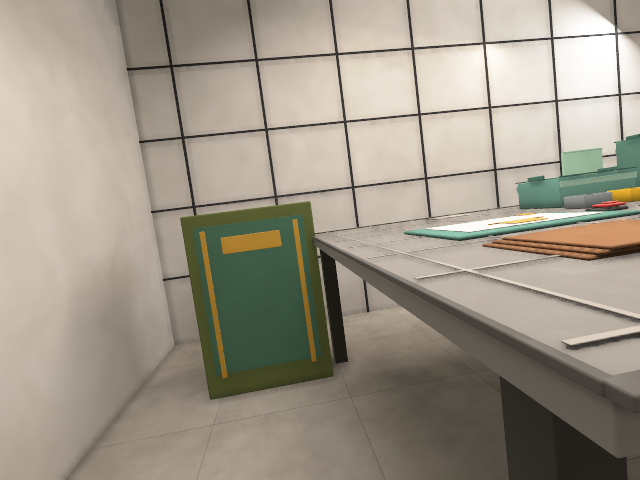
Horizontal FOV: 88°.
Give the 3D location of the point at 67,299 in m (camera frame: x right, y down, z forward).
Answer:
(-1.030, 0.243, 1.342)

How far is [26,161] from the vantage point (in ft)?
4.01

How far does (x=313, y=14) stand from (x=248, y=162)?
1.20 metres

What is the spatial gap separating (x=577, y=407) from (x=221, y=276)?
1509mm

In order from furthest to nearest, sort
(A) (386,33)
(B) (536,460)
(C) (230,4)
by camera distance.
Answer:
1. (A) (386,33)
2. (C) (230,4)
3. (B) (536,460)

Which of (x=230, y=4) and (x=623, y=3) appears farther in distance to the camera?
(x=623, y=3)

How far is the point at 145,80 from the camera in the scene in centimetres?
232.2

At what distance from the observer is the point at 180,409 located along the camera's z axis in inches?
61.43

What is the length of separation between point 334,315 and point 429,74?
2.04 m

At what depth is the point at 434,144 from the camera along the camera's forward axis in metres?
2.62

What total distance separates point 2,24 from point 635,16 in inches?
168.66

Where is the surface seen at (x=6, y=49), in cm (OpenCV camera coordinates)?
(-114.6, -69.6, 120.2)

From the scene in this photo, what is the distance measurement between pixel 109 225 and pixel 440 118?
242.3cm

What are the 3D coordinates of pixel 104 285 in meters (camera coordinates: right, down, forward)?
(-1.068, 0.225, 1.630)

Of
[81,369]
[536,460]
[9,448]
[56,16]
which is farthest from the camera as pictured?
[56,16]

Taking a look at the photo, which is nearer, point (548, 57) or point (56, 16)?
point (56, 16)

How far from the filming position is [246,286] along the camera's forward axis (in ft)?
5.21

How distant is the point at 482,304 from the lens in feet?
1.10

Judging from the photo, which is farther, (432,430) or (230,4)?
(230,4)

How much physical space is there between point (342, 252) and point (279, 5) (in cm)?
235.5

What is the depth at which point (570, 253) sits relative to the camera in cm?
49.0

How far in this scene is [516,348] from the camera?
0.24m

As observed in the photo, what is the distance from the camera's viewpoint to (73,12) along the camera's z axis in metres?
1.70
